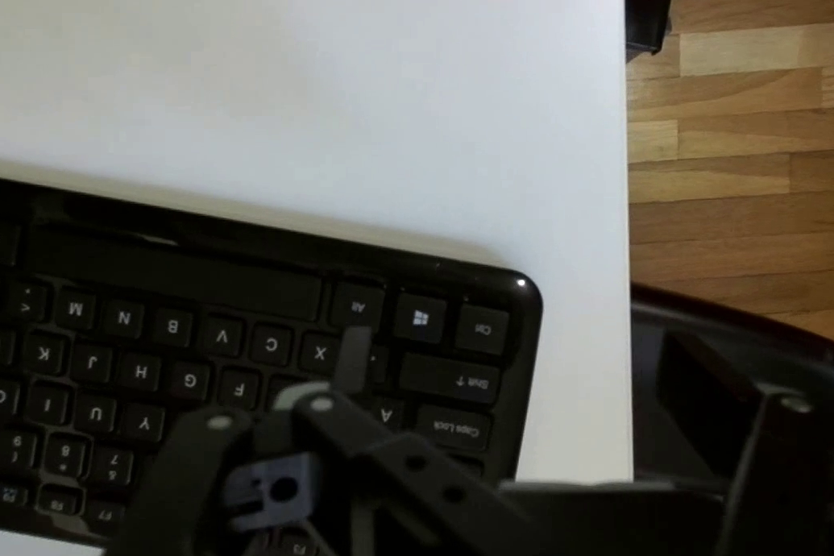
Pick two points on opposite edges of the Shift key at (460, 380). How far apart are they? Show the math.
True size ≈ 3.8 cm
Endpoints: (401, 371), (498, 387)
Size in the image = √((498 - 401)² + (387 - 371)²) = 98 px
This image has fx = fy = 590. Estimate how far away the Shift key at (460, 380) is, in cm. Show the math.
Depth = focal length · true size / size in the image = 590 · 3.8 / 98 = 22.9 cm
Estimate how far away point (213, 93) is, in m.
0.232
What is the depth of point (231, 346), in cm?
22.5
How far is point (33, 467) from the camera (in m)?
0.231
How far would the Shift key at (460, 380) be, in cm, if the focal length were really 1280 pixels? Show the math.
Depth = focal length · true size / size in the image = 1280 · 3.8 / 98 = 49.6 cm
